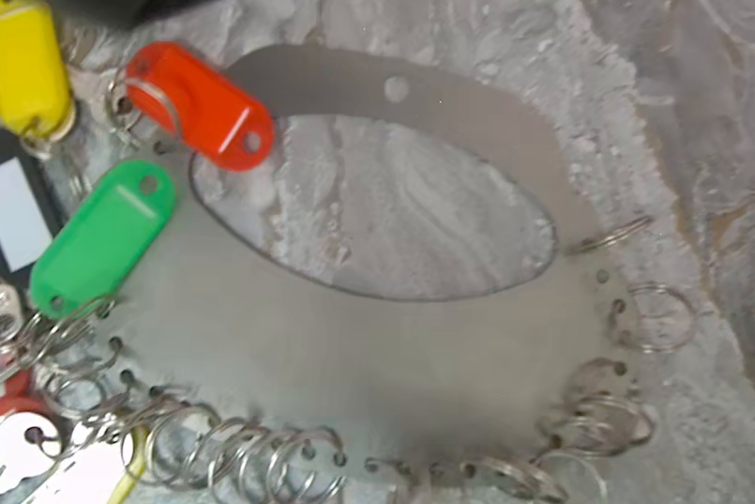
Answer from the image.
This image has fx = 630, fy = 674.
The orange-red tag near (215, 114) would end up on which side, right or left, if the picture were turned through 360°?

left

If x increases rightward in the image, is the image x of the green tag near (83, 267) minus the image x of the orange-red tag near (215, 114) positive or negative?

negative

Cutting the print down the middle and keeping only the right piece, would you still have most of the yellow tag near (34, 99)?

no

